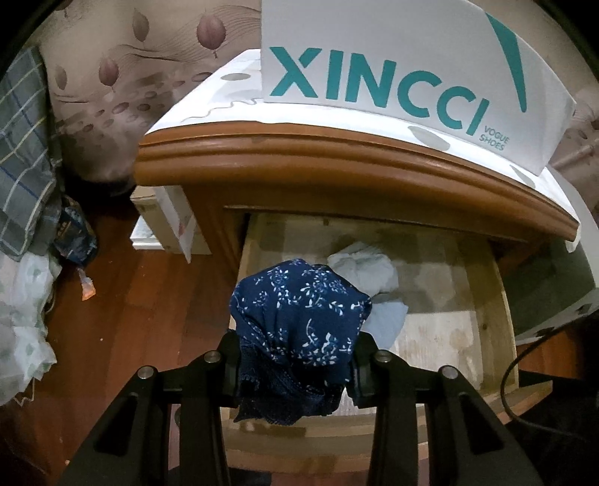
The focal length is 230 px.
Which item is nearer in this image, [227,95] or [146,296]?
[227,95]

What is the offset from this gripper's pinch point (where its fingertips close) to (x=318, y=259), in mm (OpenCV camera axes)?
(29, -27, 198)

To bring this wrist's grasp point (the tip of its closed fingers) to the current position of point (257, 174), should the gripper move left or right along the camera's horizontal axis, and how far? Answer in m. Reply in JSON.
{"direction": "left", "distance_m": 0.022}

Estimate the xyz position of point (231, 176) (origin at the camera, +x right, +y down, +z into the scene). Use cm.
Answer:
(-3.8, -4.4, 12.2)

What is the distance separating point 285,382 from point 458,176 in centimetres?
14.9

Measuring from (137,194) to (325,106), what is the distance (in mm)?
496

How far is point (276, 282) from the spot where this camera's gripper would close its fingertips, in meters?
0.05

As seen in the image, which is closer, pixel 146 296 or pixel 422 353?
pixel 422 353

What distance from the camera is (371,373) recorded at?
73mm

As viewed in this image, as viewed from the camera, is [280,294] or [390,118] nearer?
[280,294]

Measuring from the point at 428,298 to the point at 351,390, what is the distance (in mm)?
289

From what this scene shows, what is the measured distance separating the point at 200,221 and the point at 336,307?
172 millimetres

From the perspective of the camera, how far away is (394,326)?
248mm

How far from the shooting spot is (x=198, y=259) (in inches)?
24.52

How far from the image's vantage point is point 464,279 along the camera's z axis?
318 millimetres

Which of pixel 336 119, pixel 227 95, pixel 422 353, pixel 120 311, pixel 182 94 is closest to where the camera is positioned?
pixel 336 119

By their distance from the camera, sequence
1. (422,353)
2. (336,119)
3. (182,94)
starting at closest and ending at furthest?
(336,119) < (422,353) < (182,94)

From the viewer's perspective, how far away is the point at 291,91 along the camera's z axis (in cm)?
12.7

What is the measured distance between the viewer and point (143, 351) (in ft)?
1.53

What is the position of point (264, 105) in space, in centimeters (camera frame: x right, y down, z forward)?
(-2.3, -10.0, 13.1)

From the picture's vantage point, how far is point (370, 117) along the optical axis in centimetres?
12.7

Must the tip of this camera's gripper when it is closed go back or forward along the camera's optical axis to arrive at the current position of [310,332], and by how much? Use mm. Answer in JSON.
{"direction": "back", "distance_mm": 51}

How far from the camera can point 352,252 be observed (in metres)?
0.30

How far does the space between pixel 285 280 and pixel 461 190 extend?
0.406 ft

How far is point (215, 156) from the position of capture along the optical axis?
116 millimetres

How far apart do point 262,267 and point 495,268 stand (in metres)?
0.35

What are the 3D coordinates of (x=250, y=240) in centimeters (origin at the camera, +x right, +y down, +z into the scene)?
(-5.4, -1.6, 26.0)
